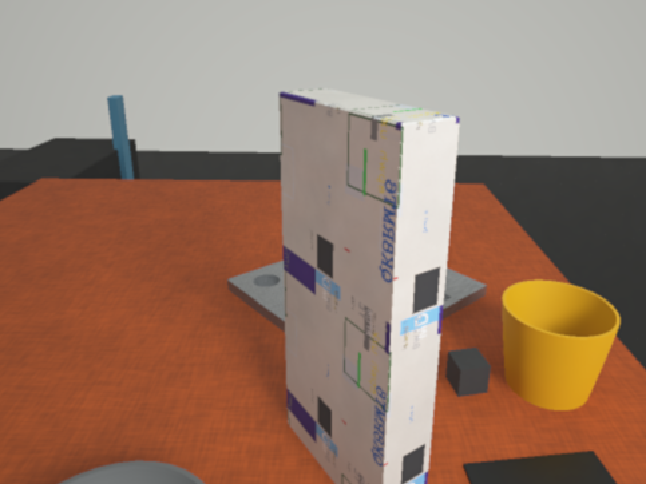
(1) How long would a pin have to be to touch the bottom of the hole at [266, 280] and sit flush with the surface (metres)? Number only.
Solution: 0.009
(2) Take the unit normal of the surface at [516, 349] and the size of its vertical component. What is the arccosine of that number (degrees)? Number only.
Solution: 82
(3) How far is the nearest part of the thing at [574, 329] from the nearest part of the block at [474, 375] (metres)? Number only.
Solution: 0.017
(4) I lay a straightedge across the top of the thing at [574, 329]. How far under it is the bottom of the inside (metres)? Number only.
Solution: 0.068
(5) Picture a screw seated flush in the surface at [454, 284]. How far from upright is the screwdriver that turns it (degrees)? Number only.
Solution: 0
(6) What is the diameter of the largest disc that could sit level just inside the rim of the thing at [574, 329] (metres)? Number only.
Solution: 0.082
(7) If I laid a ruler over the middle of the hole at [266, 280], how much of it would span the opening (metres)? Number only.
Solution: 0.028
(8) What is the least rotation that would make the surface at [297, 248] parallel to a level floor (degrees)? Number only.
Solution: 90
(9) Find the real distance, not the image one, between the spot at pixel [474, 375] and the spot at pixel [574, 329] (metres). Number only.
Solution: 0.103
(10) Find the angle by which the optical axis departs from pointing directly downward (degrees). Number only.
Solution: 66
